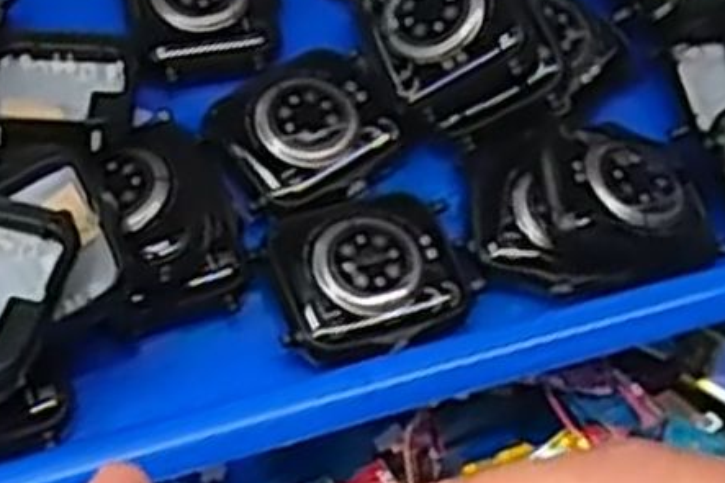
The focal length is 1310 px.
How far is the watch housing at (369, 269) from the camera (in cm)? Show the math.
Edge pixels: (278, 303), (452, 249)
Real size ≈ 4.0 cm
Size in pixels = √((452 − 278)² + (303 − 249)²) = 182 px
Distance from the camera = focal length × real size ÷ size in pixels = 1310 × 4.0 ÷ 182 = 28.8 cm
